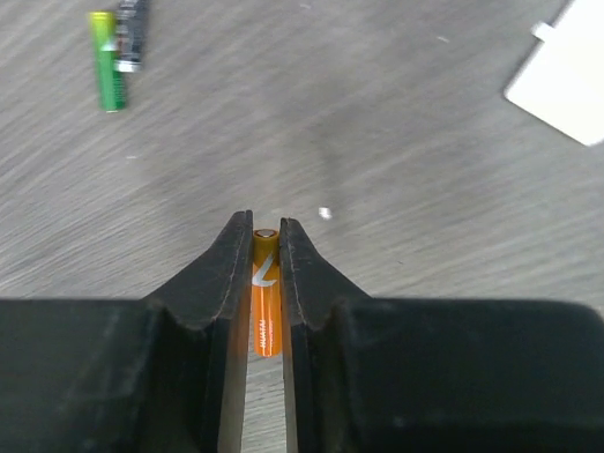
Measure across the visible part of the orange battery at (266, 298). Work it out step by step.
Actual size ≈ 4.1 cm
Opposite edges: (266, 229), (266, 356)
Size in pixels = 356 − 229 = 127 px
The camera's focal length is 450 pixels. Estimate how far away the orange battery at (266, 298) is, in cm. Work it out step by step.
Distance from the camera = focal length × actual size ÷ size in pixels = 450 × 4.1 ÷ 127 = 14.5 cm
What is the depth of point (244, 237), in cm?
12.4
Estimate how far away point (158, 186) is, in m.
0.214
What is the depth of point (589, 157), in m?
0.156
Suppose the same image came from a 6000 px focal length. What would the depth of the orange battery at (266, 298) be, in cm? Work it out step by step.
Distance from the camera = focal length × actual size ÷ size in pixels = 6000 × 4.1 ÷ 127 = 193.7 cm
